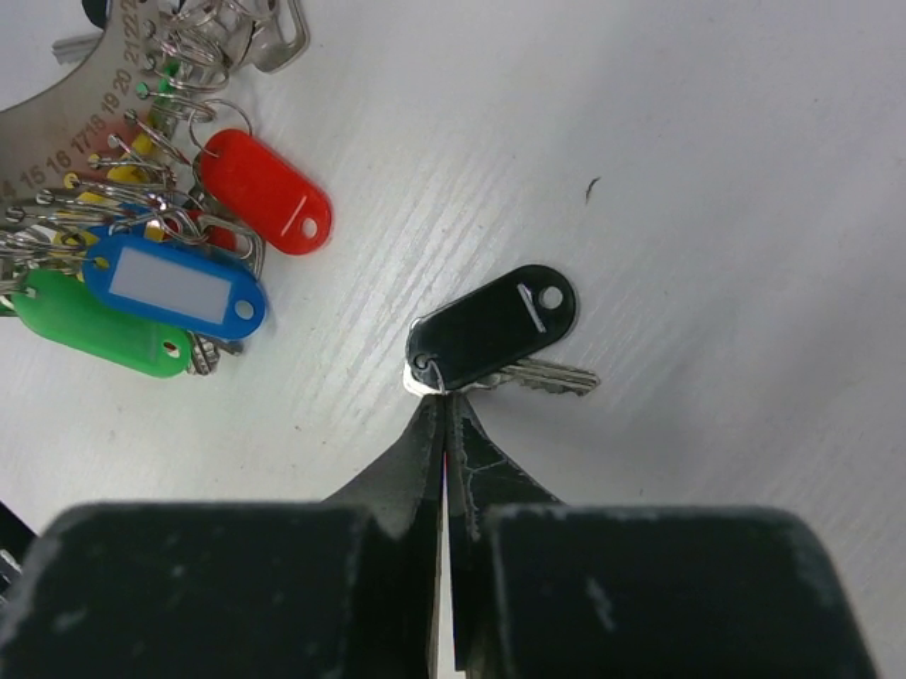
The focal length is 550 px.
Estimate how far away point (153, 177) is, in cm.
16.1
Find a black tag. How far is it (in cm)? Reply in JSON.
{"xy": [514, 317], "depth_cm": 14.7}
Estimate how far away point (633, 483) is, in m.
0.144
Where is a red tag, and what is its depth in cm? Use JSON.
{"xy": [244, 176], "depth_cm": 16.5}
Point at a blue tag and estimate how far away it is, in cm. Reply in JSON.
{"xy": [162, 283], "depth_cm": 15.0}
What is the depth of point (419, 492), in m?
0.082
